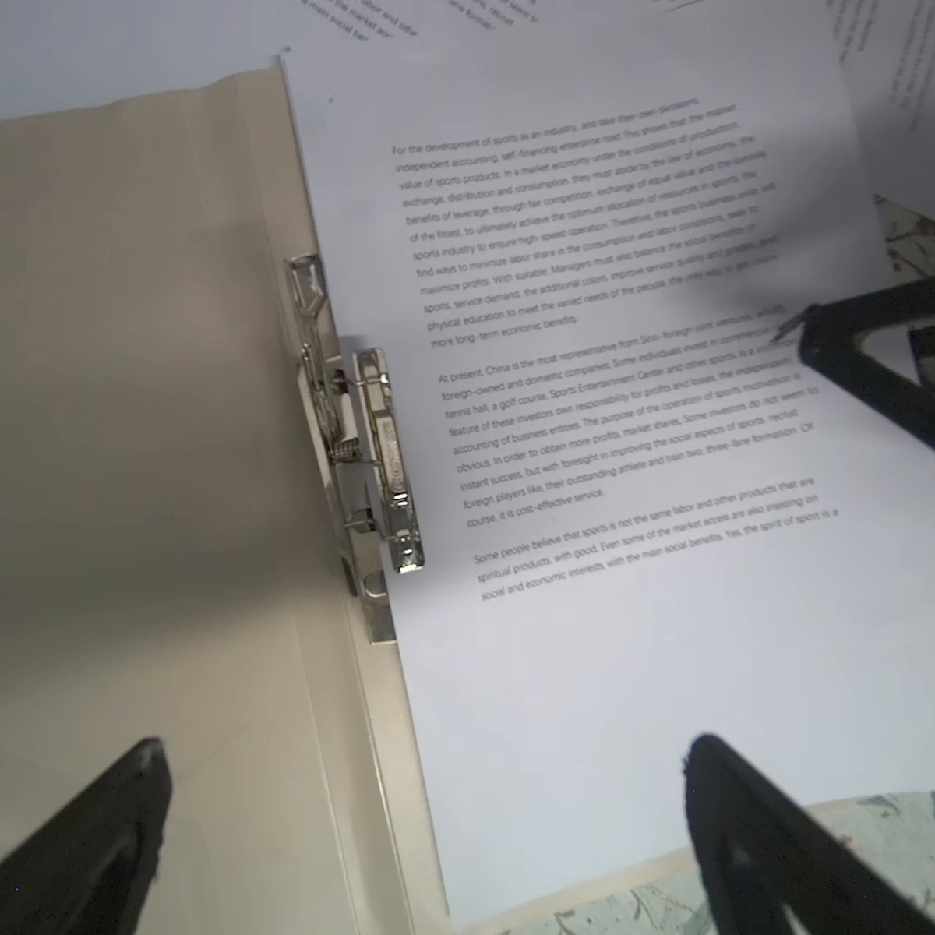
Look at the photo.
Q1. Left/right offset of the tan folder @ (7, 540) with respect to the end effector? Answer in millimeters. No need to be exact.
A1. 145 millimeters left

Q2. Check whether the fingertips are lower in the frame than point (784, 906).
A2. No

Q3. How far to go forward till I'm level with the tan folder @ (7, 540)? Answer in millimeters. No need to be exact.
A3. Around 95 millimeters

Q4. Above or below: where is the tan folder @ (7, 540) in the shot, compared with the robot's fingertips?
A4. Above

